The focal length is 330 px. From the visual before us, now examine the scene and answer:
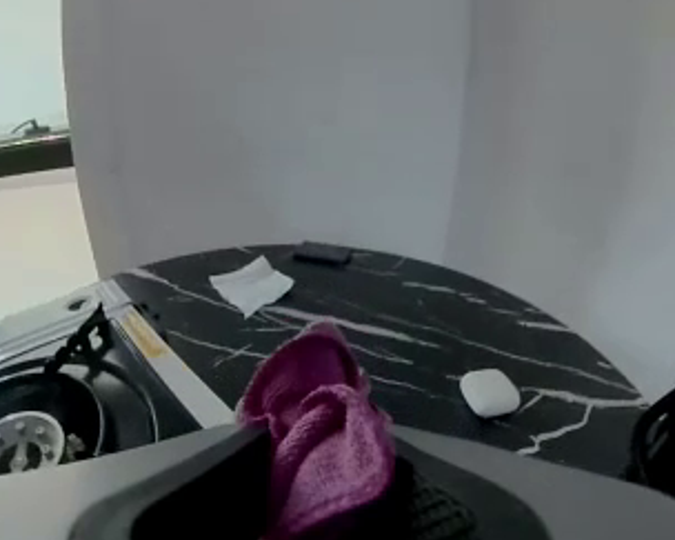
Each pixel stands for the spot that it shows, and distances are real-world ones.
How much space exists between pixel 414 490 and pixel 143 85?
2.860 feet

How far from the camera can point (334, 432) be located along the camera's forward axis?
3.44 inches

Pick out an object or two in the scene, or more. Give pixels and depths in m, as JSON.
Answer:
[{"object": "cloth", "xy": [318, 481], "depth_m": 0.077}, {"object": "stove", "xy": [7, 414], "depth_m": 0.152}]

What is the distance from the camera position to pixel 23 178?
0.849 m

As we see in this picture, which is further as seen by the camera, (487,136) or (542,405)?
(487,136)

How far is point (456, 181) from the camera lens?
1.013 meters

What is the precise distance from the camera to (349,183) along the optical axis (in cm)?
91.1

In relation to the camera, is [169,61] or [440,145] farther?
[440,145]

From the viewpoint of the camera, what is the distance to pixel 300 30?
27.51 inches

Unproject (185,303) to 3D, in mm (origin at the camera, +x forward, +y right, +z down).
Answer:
(443, -214, 48)

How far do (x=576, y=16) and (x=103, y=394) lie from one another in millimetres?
912

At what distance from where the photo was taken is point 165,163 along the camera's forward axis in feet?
2.389

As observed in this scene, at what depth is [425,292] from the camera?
0.510m

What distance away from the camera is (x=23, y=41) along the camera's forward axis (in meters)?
0.777

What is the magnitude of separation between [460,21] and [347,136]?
1.601 ft

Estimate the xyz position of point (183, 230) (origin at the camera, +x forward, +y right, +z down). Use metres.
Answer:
(0.807, -0.398, -0.103)

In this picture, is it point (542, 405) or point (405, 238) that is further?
point (405, 238)

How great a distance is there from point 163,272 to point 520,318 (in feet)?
1.853
